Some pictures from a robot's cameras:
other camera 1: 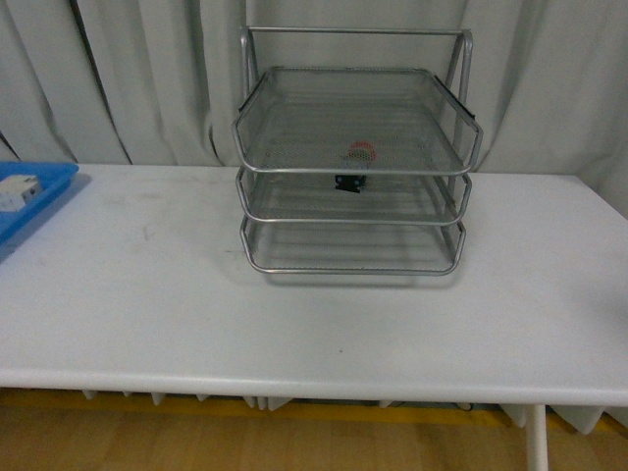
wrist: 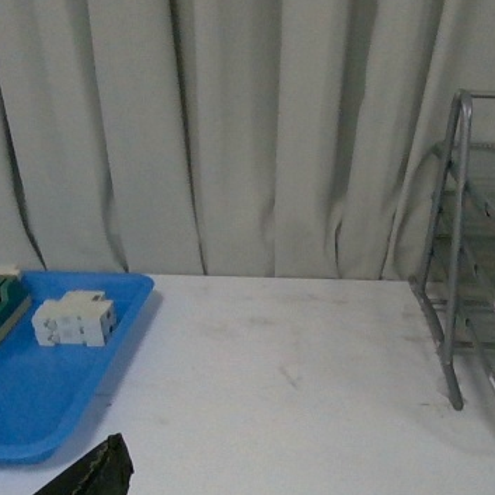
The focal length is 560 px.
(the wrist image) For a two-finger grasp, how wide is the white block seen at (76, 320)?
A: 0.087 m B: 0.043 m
A
